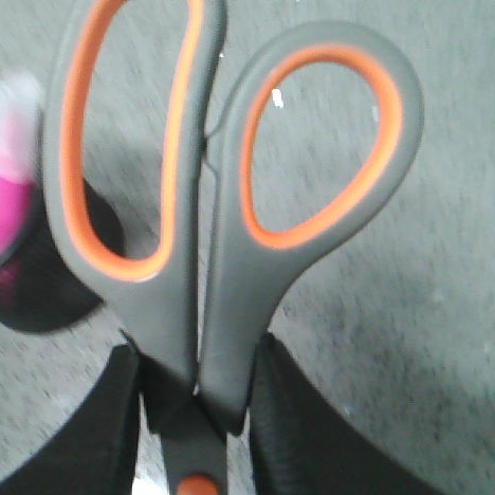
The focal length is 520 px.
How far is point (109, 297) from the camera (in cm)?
11.4
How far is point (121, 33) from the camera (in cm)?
30.0
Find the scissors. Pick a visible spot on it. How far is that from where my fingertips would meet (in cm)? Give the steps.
Where the fingertips would meet: pixel (202, 383), depth: about 11.7 cm
Scissors: pixel (197, 396), depth: about 11.8 cm
Ahead = object depth - fingertip depth = 11.8 - 11.7 = 0.1 cm
Right of the fingertips: about -0.1 cm
Down from the fingertips: about 0.3 cm
Total distance = sqrt(ahead^2 + right^2 + down^2) = sqrt(0.1^2 + (-0.1)^2 + 0.3^2) = 0.3 cm
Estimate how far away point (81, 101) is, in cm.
11.0
